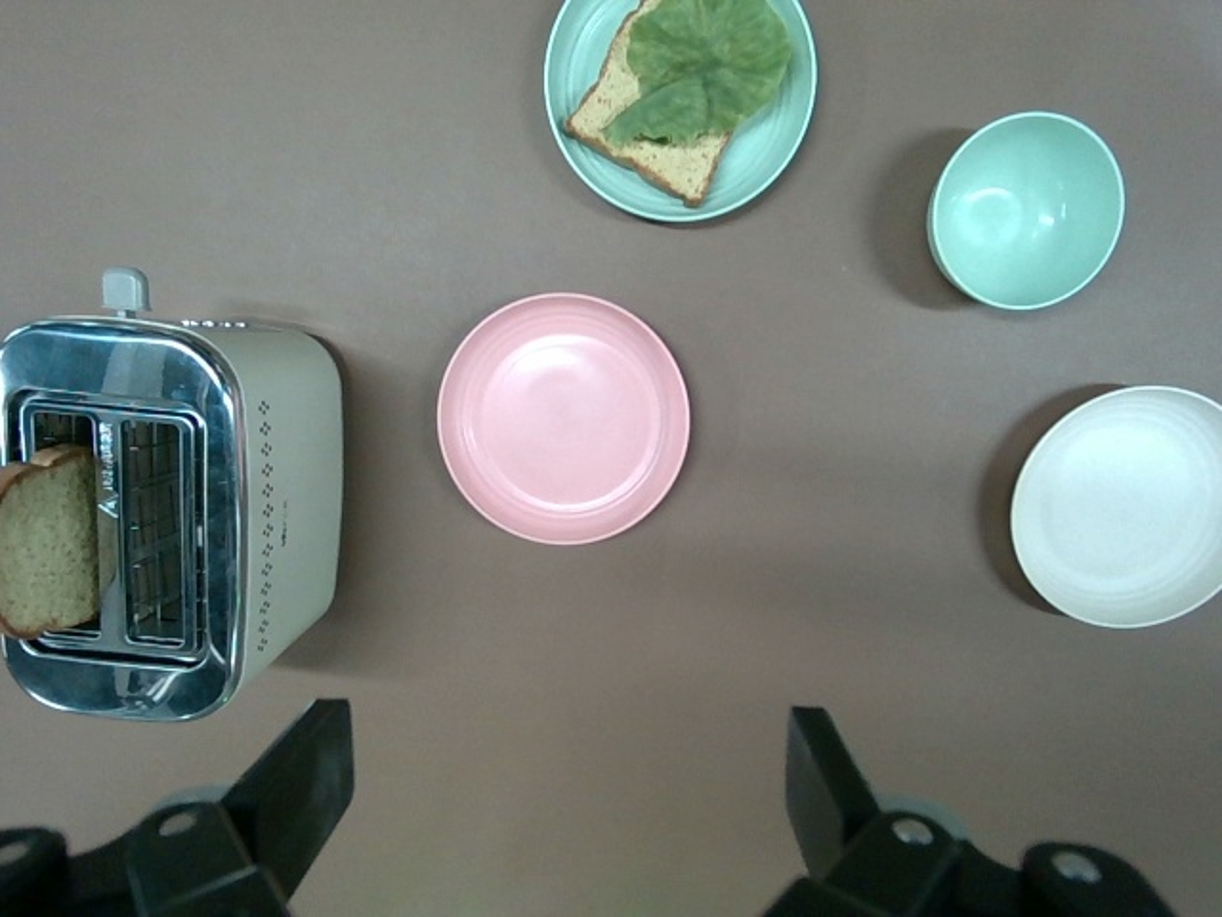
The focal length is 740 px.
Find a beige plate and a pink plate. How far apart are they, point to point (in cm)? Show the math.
Beige plate: at (1121, 505), depth ~ 59.2 cm
Pink plate: at (564, 419), depth ~ 60.3 cm
Difference across the image ~ 45.5 cm
Depth difference = 60.3 - 59.2 = 1.1 cm
Distance = sqrt(difference across the image**2 + depth difference**2) = sqrt(45.5**2 + 1.1**2) = 45.5 cm
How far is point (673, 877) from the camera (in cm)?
66.8
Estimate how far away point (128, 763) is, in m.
0.661
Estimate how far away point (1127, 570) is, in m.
0.599
